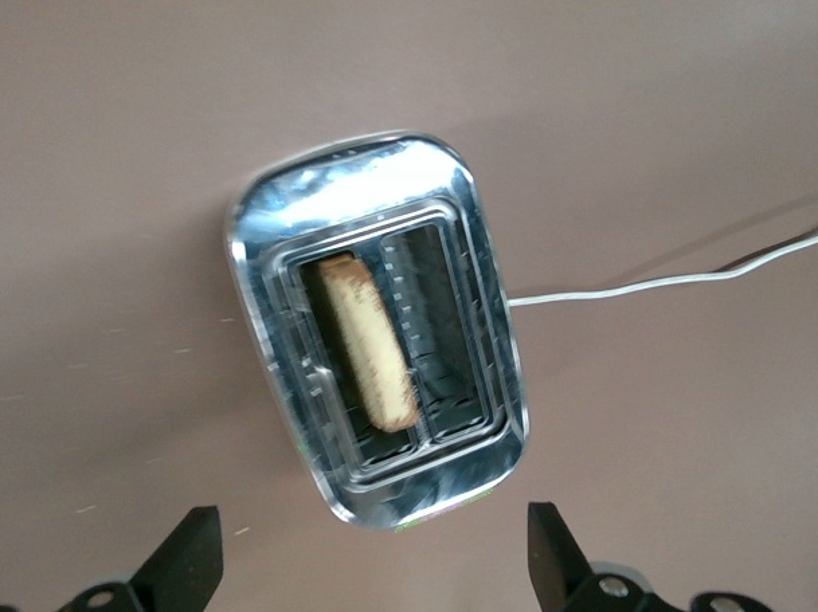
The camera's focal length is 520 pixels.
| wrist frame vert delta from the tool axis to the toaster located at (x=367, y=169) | up by 5.2 inches |
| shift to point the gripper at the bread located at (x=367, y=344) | left by 0.5 inches; up by 1.2 inches |
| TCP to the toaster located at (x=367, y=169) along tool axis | 5.7 inches |
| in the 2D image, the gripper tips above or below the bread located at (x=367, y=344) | below |
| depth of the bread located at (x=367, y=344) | 12.0 inches |
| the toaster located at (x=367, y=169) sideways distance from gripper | left by 0.5 inches |
